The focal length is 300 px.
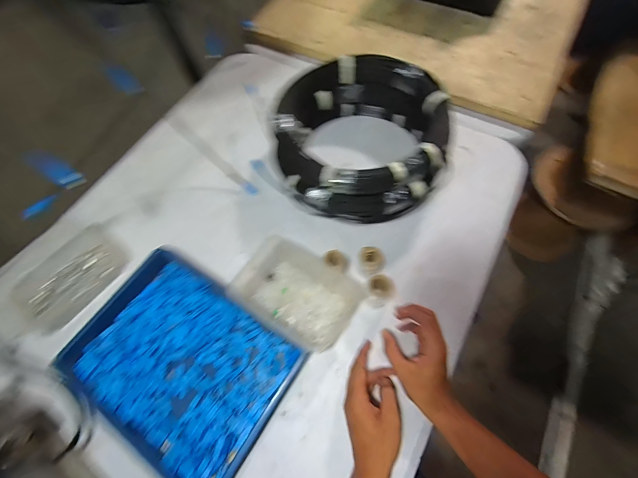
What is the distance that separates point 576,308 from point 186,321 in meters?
1.353

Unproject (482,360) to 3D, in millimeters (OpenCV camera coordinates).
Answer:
(615, 458, 1125)

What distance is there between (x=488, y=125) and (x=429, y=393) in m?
0.560

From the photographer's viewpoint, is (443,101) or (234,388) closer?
(234,388)

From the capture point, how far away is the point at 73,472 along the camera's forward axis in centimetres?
40.0

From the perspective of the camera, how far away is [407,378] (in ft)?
1.279

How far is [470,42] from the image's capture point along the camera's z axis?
2.349 ft

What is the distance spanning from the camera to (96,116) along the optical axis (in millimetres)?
1376

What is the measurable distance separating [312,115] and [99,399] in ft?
1.948

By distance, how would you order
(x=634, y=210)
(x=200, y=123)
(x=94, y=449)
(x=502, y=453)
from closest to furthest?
1. (x=502, y=453)
2. (x=94, y=449)
3. (x=200, y=123)
4. (x=634, y=210)

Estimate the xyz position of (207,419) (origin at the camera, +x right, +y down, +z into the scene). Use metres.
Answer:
(-0.158, 0.256, 0.425)

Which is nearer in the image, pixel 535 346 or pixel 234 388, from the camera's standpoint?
pixel 234 388

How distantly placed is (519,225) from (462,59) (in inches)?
37.55

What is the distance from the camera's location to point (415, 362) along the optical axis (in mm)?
390

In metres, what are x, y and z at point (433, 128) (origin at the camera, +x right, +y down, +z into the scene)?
(0.200, -0.193, 0.525)

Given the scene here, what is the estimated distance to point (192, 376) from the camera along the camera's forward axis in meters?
0.453

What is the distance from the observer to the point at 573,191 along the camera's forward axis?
1051 mm

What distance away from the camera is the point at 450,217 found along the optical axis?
53.8 cm

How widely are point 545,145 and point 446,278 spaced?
136.2 cm

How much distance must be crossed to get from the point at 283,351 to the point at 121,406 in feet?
0.780

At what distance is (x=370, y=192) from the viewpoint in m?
0.461

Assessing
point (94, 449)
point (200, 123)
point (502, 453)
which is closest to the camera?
point (502, 453)
